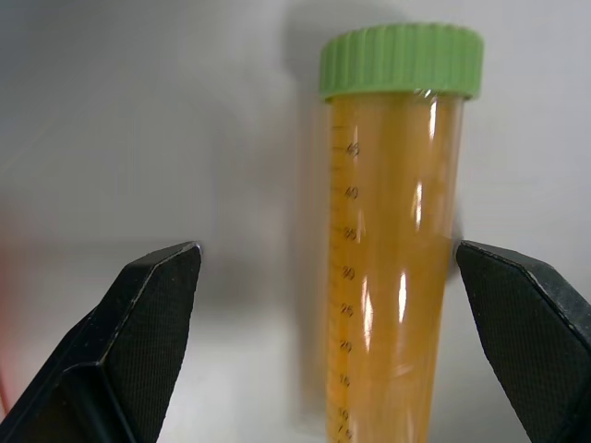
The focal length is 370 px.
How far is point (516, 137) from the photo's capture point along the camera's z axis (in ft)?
0.305

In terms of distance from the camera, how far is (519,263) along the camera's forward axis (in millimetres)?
75

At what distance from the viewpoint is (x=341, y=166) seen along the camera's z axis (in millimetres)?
80

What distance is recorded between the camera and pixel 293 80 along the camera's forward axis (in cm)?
9.5

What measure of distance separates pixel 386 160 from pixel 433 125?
0.47 inches

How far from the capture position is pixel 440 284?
0.087m

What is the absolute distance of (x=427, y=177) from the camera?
7.6cm

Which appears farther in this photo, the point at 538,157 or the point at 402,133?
the point at 538,157

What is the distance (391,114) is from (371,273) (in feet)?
0.112

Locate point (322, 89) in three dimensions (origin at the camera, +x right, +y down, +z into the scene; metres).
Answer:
(0.006, -0.030, 0.081)

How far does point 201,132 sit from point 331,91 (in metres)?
0.039

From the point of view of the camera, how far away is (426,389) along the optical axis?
0.304 ft

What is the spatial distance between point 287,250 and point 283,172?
0.073ft

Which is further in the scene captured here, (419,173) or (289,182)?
(289,182)

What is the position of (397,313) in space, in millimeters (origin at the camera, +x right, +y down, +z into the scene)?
(23, 20, 83)

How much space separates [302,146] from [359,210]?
1.12 inches

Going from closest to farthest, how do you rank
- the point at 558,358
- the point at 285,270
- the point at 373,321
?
the point at 558,358, the point at 373,321, the point at 285,270

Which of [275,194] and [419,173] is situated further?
[275,194]

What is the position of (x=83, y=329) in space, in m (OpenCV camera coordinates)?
(-0.035, 0.018, 0.061)

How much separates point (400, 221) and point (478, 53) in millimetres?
41

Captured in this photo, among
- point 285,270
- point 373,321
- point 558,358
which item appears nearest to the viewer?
point 558,358

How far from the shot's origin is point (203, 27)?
0.093 m

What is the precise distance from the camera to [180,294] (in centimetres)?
8.5
